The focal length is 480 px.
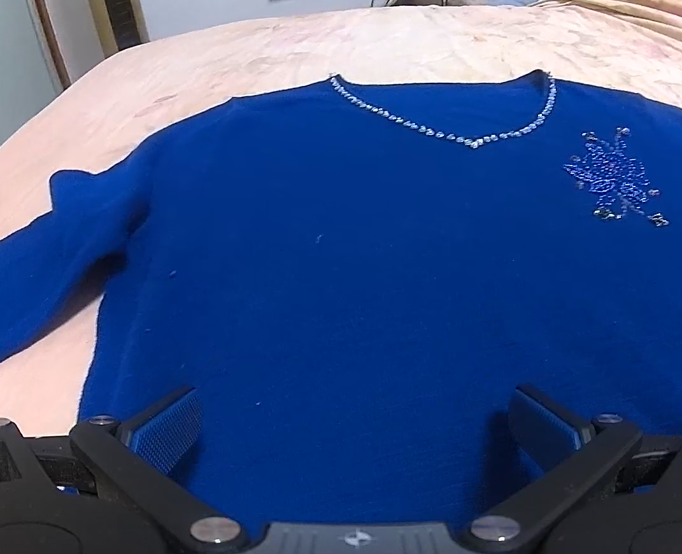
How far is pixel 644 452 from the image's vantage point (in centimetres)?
8.2

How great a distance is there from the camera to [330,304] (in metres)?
0.20

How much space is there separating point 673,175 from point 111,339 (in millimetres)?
338

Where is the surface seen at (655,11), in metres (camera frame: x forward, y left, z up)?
(0.526, -0.477, 0.409)

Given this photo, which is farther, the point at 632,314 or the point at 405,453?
the point at 632,314

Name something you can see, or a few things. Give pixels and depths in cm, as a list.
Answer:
- blue sweater (362, 265): 22.1 cm
- beaded neckline (460, 139): 30.4 cm
- bed (425, 43): 50.4 cm

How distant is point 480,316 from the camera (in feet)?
0.62

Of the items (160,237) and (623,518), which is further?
(160,237)

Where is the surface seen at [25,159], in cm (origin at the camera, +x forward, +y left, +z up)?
(41.2, 33.4, 12.3)

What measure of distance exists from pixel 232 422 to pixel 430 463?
72mm

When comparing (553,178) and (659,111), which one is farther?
(659,111)

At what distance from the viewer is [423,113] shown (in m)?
0.35

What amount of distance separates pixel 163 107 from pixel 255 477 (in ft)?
1.35

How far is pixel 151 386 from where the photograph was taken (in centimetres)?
17.6

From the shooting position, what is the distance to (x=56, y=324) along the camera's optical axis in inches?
9.17

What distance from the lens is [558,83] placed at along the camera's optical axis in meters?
0.38

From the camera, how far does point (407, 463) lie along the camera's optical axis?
0.15m

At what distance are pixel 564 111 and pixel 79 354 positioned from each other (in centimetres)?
37.1
